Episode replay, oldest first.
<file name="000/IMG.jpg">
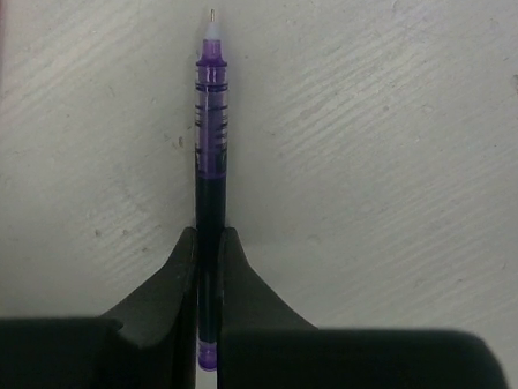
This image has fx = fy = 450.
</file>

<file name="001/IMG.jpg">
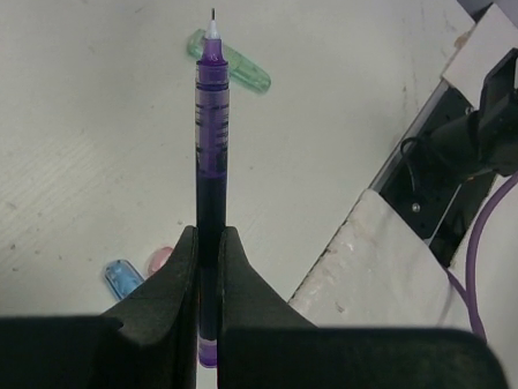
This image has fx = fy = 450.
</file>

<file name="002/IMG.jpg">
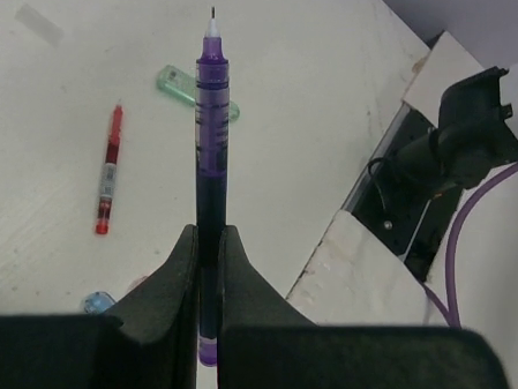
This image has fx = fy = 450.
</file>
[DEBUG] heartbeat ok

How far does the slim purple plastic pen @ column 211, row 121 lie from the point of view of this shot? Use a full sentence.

In camera coordinates, the slim purple plastic pen @ column 211, row 121 has a depth of 0.127 metres.

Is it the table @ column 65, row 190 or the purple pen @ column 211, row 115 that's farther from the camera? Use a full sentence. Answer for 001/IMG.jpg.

When the table @ column 65, row 190 and the purple pen @ column 211, row 115 are compared by camera distance, the farther is the table.

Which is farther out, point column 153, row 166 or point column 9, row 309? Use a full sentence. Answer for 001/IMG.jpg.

Given point column 153, row 166 and point column 9, row 309, the farther one from the lens is point column 153, row 166.

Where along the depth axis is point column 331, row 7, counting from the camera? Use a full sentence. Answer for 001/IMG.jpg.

The picture puts point column 331, row 7 at a depth of 0.505 metres.

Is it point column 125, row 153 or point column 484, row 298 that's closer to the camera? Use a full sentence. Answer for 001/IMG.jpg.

Between point column 125, row 153 and point column 484, row 298, the lens is nearest to point column 125, row 153.

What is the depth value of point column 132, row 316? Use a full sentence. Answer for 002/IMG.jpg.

Along the camera's viewing axis, point column 132, row 316 is 0.080 metres out.

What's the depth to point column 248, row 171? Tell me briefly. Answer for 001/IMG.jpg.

The depth at point column 248, row 171 is 0.402 metres.

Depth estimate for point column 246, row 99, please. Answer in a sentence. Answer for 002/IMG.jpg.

The camera's distance to point column 246, row 99 comes out to 0.466 metres.

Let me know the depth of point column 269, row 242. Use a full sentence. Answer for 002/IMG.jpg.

The z-distance from the camera to point column 269, row 242 is 0.419 metres.

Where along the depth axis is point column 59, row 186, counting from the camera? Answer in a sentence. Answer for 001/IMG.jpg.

The camera's distance to point column 59, row 186 comes out to 0.324 metres.

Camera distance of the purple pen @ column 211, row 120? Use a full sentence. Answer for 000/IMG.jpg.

The camera is separated from the purple pen @ column 211, row 120 by 0.127 metres.

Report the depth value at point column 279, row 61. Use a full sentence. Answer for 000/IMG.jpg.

The range from the camera to point column 279, row 61 is 0.129 metres.

